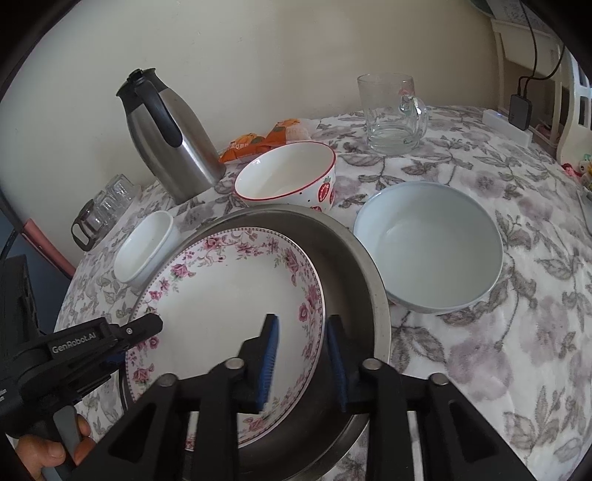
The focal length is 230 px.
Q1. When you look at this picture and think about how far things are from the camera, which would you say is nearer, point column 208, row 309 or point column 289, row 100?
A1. point column 208, row 309

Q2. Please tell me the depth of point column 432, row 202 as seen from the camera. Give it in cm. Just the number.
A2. 16.5

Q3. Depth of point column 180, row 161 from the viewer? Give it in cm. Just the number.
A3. 32.0

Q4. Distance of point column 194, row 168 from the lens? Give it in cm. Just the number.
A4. 34.0

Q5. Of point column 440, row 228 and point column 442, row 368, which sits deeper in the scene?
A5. point column 440, row 228

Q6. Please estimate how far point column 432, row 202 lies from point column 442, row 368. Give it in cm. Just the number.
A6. 13.3

